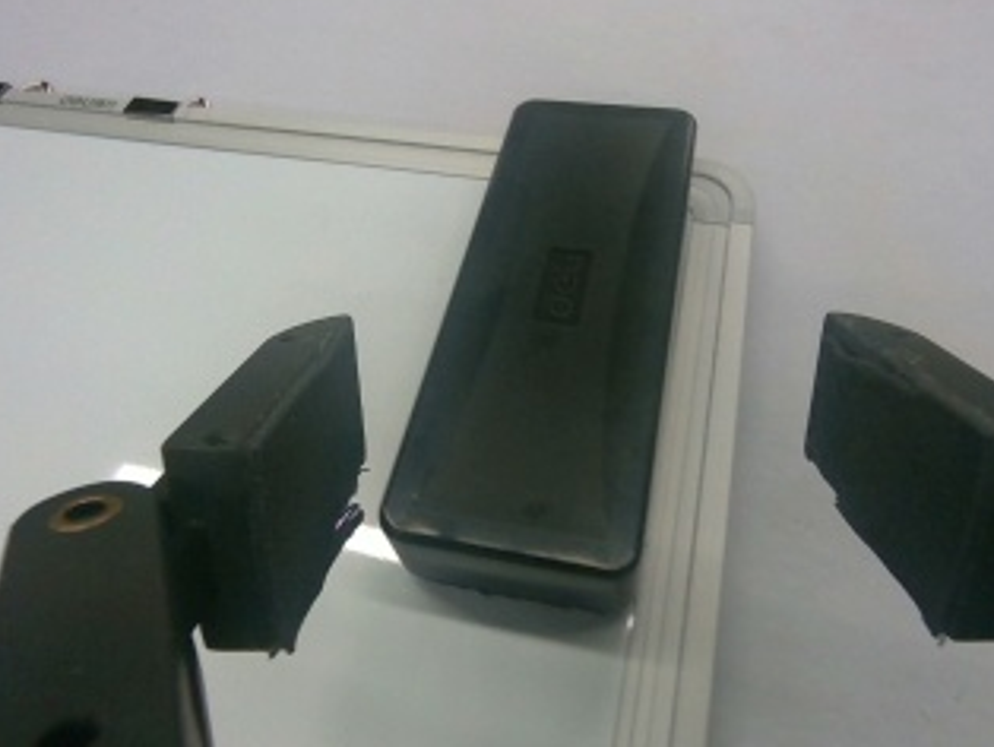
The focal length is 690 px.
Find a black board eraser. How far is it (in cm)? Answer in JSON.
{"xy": [517, 498], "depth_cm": 12.8}
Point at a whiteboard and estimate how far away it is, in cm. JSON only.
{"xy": [106, 245], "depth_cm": 21.0}
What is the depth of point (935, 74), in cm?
24.5
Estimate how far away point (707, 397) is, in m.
0.168
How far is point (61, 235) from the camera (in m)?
0.213
